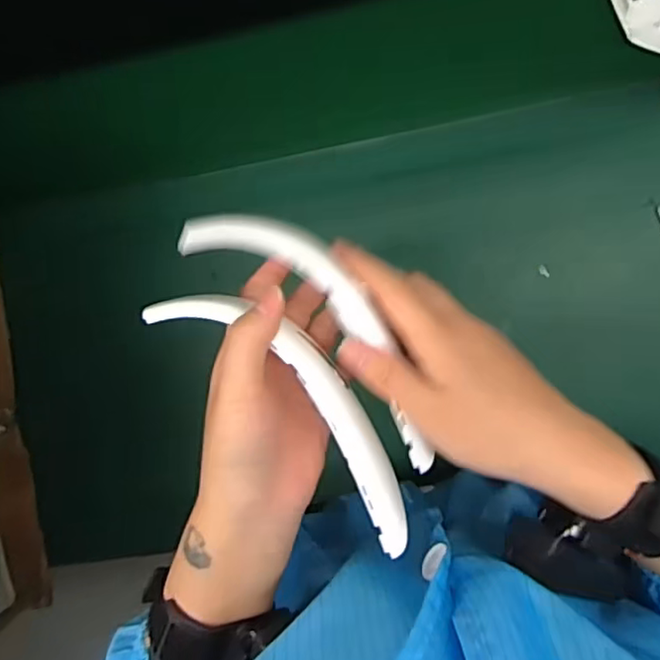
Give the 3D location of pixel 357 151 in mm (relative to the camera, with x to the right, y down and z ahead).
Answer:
(30, -190, 632)

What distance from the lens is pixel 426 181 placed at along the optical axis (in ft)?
2.094

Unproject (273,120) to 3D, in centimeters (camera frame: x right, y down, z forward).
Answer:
(-6.0, -23.0, 65.3)

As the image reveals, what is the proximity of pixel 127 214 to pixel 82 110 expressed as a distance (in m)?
0.132

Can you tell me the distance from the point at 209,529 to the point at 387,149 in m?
0.448

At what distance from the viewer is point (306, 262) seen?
319 millimetres

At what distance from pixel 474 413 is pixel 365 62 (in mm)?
457

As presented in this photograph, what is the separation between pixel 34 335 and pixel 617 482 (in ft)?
2.122

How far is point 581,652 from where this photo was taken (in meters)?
0.255

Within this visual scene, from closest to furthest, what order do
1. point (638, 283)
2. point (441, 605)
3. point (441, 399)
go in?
point (441, 605)
point (441, 399)
point (638, 283)

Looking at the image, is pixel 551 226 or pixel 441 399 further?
pixel 551 226

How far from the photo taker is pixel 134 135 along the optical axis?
0.675 meters

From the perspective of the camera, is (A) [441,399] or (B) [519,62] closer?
(A) [441,399]

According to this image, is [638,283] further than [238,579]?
Yes

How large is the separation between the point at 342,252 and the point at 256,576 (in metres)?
0.176

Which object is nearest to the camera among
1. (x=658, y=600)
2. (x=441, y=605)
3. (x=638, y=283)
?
(x=441, y=605)

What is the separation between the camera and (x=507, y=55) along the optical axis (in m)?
0.601

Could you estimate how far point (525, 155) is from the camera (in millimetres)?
615

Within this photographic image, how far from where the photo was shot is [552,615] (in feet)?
0.891

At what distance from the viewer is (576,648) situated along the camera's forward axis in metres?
0.257

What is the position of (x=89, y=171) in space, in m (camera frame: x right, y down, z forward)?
(-0.267, -0.180, 0.685)

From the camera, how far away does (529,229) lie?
2.064ft

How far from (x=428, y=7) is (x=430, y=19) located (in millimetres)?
12
